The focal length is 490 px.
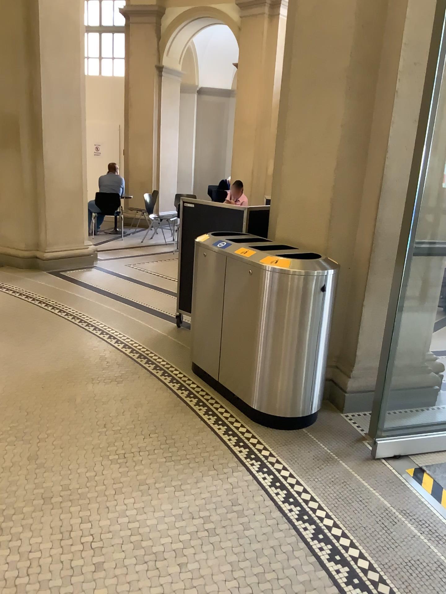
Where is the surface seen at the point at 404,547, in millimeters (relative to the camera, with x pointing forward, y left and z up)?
(2086, -760, -1065)

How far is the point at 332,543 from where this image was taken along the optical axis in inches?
81.7

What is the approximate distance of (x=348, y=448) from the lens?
110 inches

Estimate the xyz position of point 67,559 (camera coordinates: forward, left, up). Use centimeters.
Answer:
(193, 61, -103)

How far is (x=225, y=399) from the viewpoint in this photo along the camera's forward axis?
3.23 m

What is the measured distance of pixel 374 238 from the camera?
3.01 metres

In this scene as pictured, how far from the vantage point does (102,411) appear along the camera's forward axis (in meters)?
3.02

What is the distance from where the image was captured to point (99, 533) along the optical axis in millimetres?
2061

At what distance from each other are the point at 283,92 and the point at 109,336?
2.38m

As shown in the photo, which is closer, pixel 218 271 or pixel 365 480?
pixel 365 480

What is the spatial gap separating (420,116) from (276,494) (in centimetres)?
197

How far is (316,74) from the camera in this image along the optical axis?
313cm

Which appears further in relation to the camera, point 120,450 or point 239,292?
point 239,292

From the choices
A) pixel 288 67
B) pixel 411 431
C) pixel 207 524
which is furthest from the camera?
pixel 288 67

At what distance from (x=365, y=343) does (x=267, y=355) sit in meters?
0.73

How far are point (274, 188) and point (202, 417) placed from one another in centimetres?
169

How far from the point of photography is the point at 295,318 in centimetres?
272

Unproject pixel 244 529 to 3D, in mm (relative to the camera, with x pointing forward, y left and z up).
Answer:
(2133, -86, -1009)

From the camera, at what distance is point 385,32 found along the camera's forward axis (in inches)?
111

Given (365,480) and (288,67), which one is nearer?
(365,480)

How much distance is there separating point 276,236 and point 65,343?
6.29ft

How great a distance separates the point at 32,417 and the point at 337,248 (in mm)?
2120

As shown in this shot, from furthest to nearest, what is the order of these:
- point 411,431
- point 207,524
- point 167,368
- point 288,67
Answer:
point 167,368 > point 288,67 > point 411,431 > point 207,524
